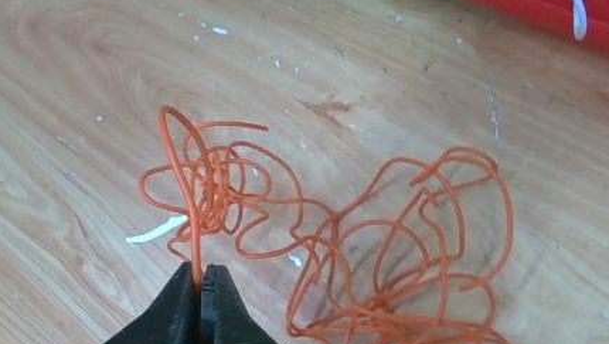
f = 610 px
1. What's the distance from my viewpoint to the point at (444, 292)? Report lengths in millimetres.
248 millimetres
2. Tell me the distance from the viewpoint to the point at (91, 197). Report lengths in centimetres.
30.4 centimetres
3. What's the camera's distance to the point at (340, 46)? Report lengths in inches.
11.5 inches
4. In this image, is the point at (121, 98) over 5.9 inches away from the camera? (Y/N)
Y
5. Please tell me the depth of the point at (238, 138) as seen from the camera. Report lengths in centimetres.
29.2 centimetres
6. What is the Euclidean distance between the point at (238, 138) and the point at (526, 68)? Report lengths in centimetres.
12.8 centimetres
